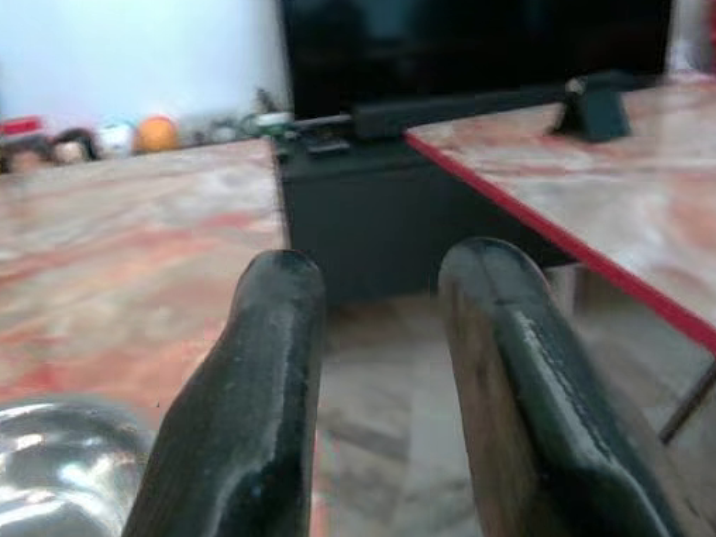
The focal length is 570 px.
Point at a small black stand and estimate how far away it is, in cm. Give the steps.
Location: (595, 116)
Endpoints: (581, 78), (594, 142)
Apparent span = sqrt((594 - 581)^2 + (142 - 78)^2) = 65 px
Real span: about 7.9 cm
Distance from the camera = focal length * real span / apparent span = 570 * 7.9 / 65 = 69.3 cm
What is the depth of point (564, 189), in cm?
56.5
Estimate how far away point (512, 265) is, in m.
0.091
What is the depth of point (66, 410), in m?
0.247
